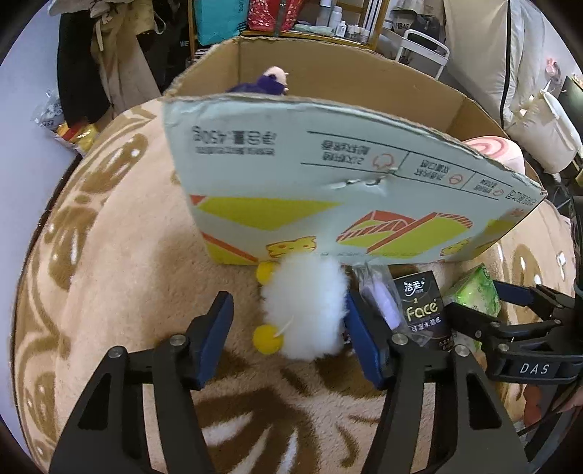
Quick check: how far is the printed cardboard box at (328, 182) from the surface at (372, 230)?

They're about 2 inches apart.

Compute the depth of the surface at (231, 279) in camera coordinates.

The depth is 6 inches.

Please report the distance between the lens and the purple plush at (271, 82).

The camera is 3 inches from the purple plush at (271, 82).

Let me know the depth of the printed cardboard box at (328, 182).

Somewhere near 3 inches.

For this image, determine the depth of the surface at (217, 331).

Around 3 inches.

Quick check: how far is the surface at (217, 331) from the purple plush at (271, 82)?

About 4 inches apart.

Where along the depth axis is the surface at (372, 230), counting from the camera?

About 4 inches from the camera.

